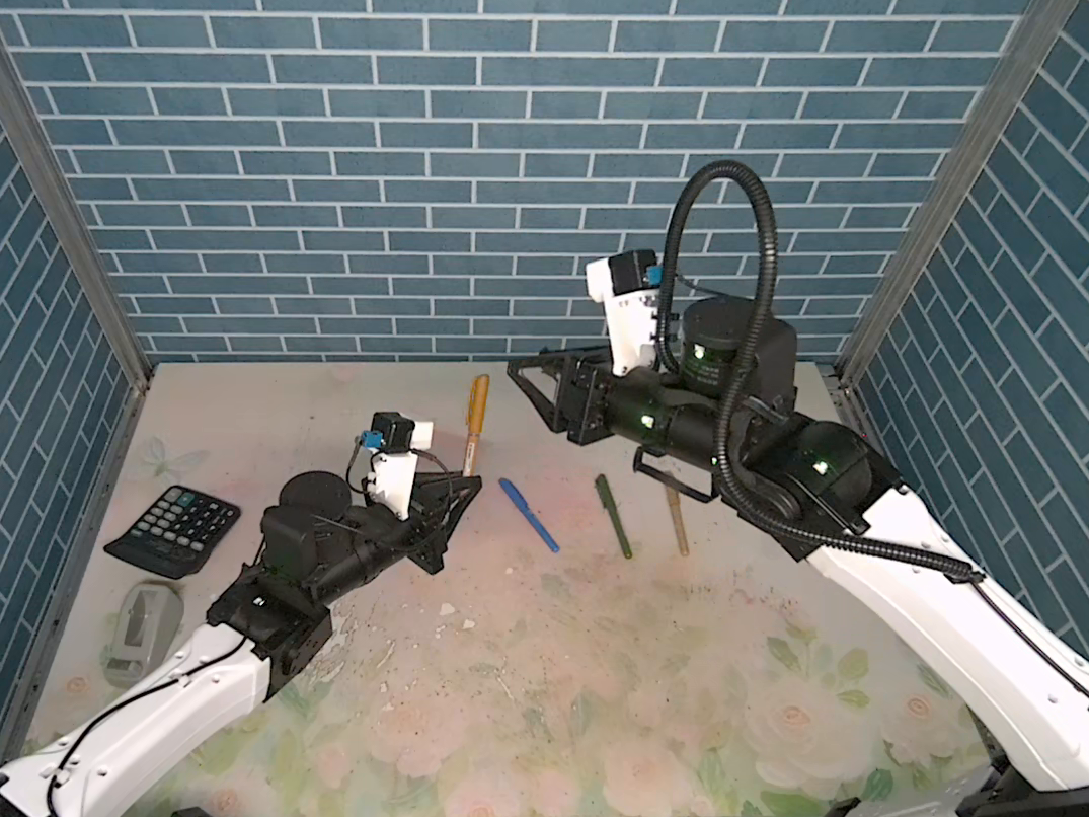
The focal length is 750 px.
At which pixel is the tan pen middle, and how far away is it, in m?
(672, 487), 0.550 m
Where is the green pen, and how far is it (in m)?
(605, 493), 1.073 m
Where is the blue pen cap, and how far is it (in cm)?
(512, 492), 107.8 cm
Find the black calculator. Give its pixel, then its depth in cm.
(176, 535), 100.7 cm
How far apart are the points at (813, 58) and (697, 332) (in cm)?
61.6
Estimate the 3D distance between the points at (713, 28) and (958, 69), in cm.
31.4
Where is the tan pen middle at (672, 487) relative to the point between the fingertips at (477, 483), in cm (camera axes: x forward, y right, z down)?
-19.7, 14.1, -0.9
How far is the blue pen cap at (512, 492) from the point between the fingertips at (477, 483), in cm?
33.7
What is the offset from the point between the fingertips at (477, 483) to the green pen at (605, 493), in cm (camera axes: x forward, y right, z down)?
32.6, 18.8, 3.5
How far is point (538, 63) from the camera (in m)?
0.889
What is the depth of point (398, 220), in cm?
105.6
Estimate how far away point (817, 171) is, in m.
1.003
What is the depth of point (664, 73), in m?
0.898
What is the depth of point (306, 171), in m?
0.997
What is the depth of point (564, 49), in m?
0.873
